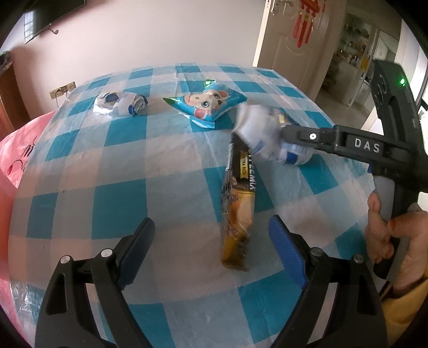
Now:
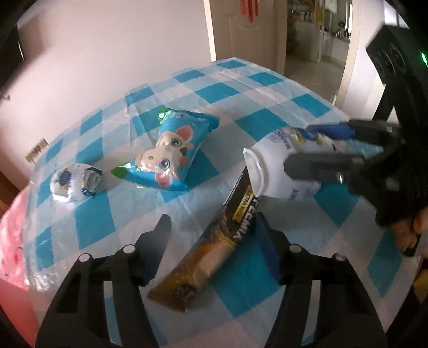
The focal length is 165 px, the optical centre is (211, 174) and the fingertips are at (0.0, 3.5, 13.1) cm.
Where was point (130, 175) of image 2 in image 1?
[175, 105]
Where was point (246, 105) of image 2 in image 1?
[268, 101]
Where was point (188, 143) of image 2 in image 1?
[223, 99]
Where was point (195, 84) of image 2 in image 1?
[235, 77]
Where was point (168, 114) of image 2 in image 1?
[214, 82]
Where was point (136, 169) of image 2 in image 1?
[182, 103]
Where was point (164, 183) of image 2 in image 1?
[199, 117]
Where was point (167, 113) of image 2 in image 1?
[213, 81]
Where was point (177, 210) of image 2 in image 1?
[200, 138]
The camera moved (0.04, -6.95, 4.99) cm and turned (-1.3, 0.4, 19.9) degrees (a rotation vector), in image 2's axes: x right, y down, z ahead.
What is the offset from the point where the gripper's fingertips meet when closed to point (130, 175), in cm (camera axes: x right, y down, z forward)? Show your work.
Same point in image 1: (175, 105)
Lens distortion: too large to triangulate
Depth by eye ≈ 13.1 cm
Right of the camera ≈ -7.1 cm
Down from the camera ≈ 0.1 cm
Offset = (right, down, depth) - fingertips = (-7.1, 0.1, 13.1) - (0.0, 3.5, 13.1) = (-7.1, -3.4, 0.0) cm
Between the fingers? no
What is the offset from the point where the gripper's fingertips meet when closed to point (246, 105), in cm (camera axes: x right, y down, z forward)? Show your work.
Same point in image 1: (268, 101)
Lens distortion: too large to triangulate
Depth by eye ≈ 21.6 cm
Right of the camera ≈ 4.9 cm
Down from the camera ≈ -9.8 cm
Offset = (right, down, depth) - fingertips = (4.9, -9.8, 21.6) - (0.0, 3.5, 13.1) = (4.9, -13.3, 8.5) cm
Between the fingers? no
